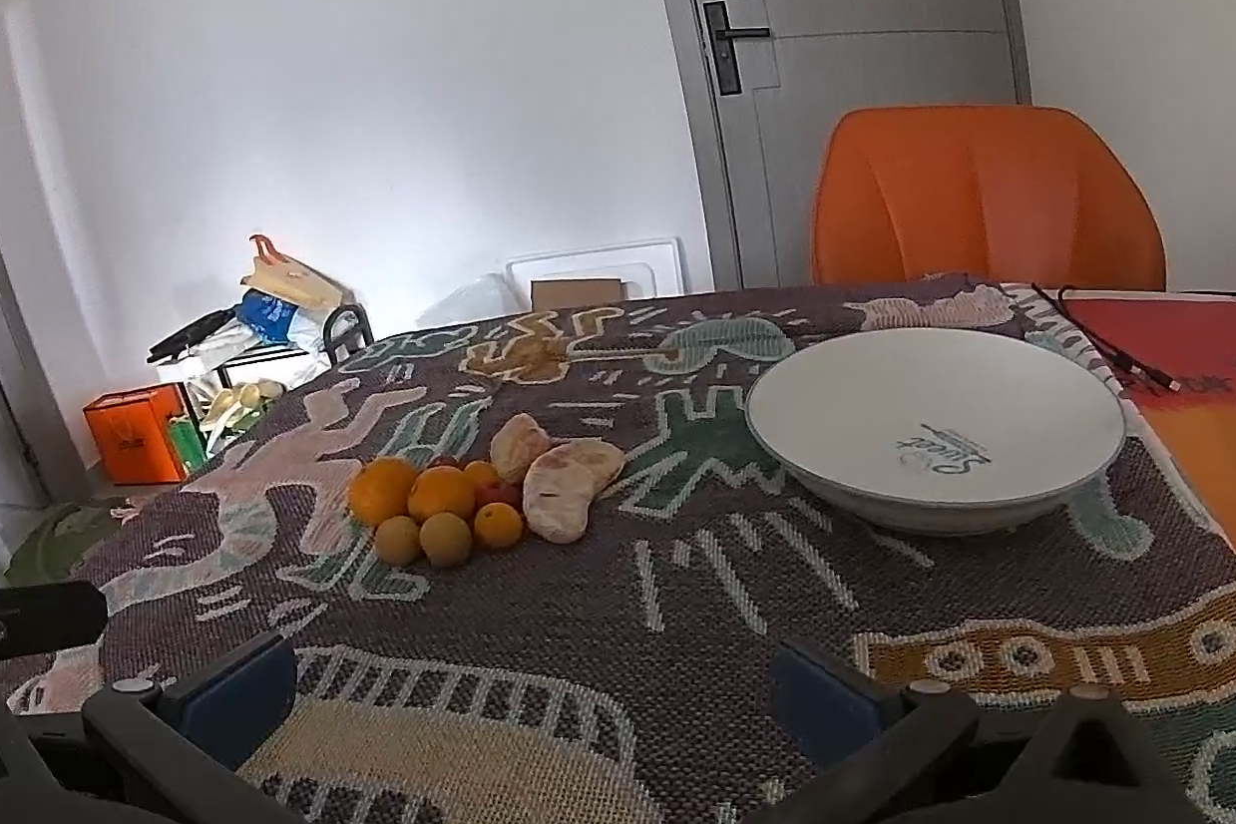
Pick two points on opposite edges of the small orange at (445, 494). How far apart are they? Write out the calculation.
True span ≈ 3.5 cm
Opposite edges: (408, 497), (473, 492)
Apparent span = sqrt((473 - 408)^2 + (497 - 492)^2) = 65 px
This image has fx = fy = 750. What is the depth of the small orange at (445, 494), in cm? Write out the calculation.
Distance = focal length * true span / apparent span = 750 * 3.5 / 65 = 40.4 cm
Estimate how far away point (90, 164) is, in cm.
214.1
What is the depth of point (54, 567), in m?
2.164
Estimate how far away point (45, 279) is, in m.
2.340
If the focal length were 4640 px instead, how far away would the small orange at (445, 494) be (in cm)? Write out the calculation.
Distance = focal length * true span / apparent span = 4640 * 3.5 / 65 = 249.8 cm
